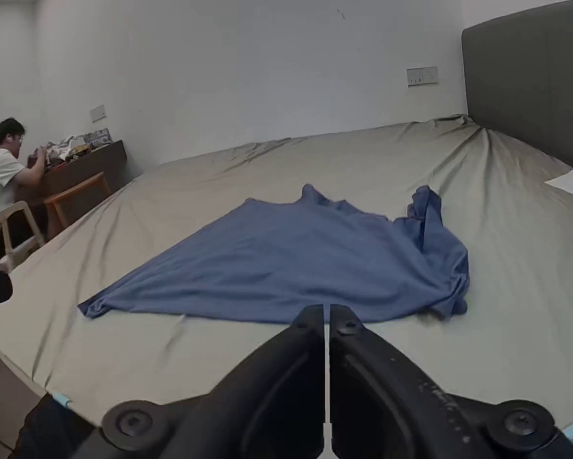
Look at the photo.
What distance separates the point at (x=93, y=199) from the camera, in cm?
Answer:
145.2 cm or so.
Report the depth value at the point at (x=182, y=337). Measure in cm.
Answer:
40.4 cm.
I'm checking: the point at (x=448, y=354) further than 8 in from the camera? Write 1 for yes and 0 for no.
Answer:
1
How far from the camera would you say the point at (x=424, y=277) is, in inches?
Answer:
That's 13.8 in.
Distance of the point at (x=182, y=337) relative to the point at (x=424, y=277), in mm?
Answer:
Just about 375 mm.
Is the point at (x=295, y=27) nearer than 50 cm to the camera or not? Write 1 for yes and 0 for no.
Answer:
0
